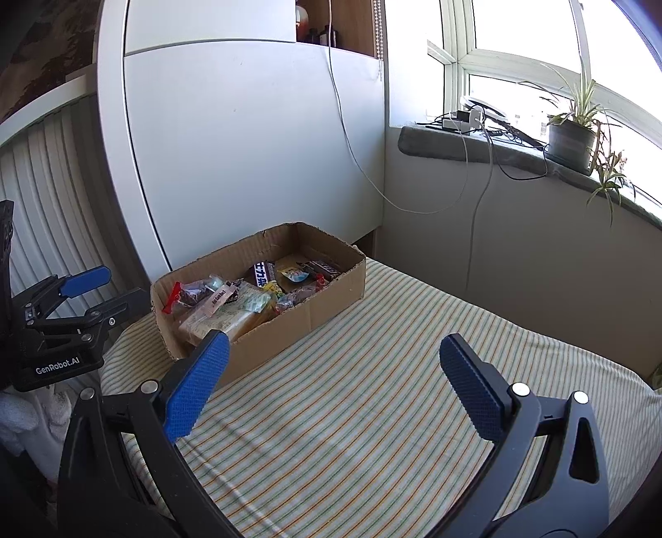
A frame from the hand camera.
What's the spatial distance between the windowsill @ 476,148 and point 380,51?
36.5 centimeters
quick q: point 380,51 under 100 centimeters from the cam? (Y/N)
Y
What is the distance between the camera and the windowsill @ 476,148?
49.2 centimeters
Is the striped tablecloth @ 393,393 at a shallower depth than the shallow cardboard box @ 327,301? (Y/N)
Y
